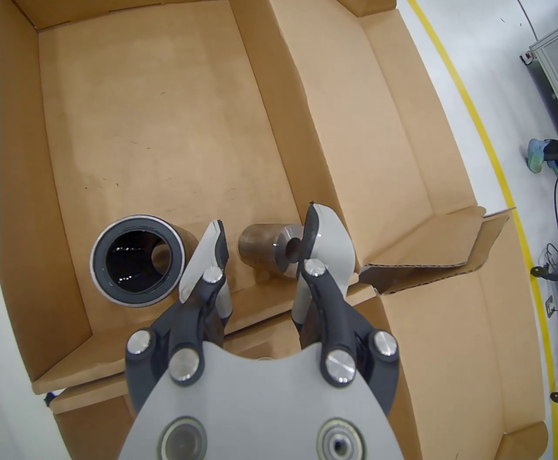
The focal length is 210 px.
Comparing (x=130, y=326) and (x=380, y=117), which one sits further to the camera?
(x=380, y=117)

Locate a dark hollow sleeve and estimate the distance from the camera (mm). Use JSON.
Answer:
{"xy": [137, 261], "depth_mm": 145}

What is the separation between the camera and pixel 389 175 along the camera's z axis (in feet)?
0.65

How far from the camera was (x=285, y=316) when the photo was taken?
13.1 centimetres

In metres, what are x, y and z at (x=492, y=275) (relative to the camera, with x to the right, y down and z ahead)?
(0.279, 0.069, 0.238)

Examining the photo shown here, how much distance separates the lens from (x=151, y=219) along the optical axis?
0.12 m

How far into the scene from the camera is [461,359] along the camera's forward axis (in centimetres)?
18.4

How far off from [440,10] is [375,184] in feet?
6.71

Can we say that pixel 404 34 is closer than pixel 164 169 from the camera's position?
No

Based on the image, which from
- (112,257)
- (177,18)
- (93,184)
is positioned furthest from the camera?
(177,18)

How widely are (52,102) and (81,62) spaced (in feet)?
0.15

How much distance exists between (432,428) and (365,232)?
0.556ft

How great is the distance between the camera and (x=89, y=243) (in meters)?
0.17

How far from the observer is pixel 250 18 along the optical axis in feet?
0.60

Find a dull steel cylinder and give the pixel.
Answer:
(266,253)

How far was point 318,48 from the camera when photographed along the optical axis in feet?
0.57

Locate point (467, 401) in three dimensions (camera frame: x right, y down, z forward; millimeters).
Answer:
(195, 179, 178)

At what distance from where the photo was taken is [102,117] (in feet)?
0.59

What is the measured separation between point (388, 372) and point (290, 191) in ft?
0.54
